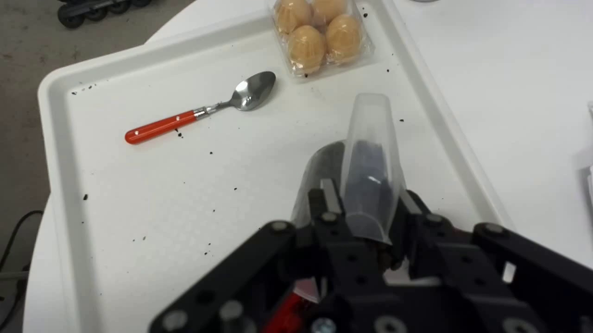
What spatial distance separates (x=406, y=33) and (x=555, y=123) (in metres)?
0.21

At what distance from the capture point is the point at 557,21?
455mm

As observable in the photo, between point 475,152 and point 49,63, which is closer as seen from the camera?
point 475,152

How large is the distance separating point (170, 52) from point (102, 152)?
0.15 meters

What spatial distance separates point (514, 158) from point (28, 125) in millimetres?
1626

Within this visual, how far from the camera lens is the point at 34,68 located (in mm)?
1423

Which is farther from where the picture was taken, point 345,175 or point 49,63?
point 49,63

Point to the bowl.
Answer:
[285, 314]

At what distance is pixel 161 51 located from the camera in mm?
432

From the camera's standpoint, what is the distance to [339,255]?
99 millimetres

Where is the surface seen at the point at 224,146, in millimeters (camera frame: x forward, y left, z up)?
(404, 85, 24)

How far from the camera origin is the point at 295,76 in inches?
16.74

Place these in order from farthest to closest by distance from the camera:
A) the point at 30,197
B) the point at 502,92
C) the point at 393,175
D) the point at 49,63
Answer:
the point at 49,63, the point at 30,197, the point at 502,92, the point at 393,175

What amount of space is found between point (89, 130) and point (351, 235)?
41.0 centimetres

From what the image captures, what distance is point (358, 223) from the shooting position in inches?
6.04

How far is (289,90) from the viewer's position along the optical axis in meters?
0.42

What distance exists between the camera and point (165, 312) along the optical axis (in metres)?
0.08

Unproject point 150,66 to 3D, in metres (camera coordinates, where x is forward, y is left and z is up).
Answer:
(0.440, 0.189, 0.130)
